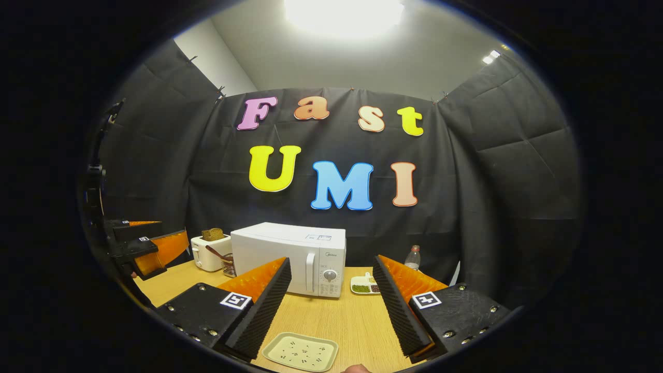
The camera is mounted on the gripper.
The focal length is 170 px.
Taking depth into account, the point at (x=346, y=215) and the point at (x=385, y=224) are 23.3 cm apart.
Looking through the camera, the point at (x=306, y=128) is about 99.0 cm away.
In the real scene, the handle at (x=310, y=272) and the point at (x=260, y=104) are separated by 127.1 cm, point to point.
